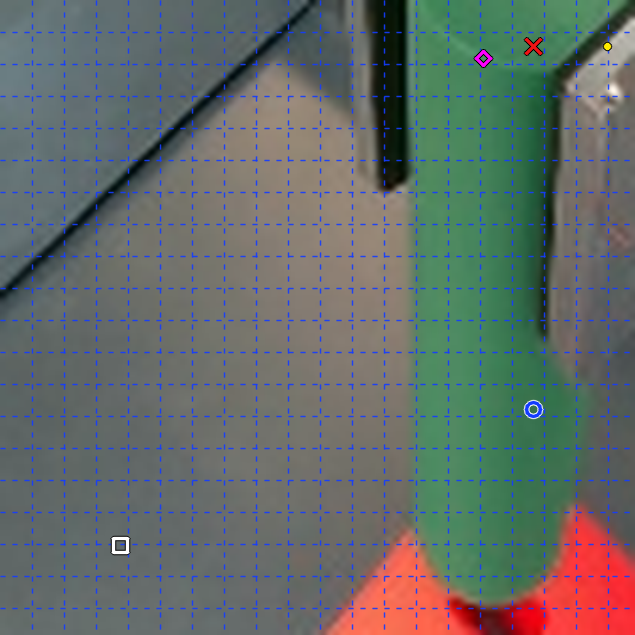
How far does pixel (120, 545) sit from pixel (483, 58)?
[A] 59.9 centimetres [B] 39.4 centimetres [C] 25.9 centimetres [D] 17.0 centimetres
[B] 39.4 centimetres
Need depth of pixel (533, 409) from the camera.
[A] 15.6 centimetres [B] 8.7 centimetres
[A] 15.6 centimetres
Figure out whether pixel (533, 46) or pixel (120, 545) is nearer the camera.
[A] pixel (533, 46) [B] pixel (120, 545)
[A] pixel (533, 46)
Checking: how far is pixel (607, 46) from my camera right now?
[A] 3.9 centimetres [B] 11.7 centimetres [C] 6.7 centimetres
[B] 11.7 centimetres
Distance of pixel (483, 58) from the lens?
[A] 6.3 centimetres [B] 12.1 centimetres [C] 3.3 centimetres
[B] 12.1 centimetres
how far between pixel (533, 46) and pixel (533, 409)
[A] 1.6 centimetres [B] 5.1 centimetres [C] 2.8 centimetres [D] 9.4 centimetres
[B] 5.1 centimetres
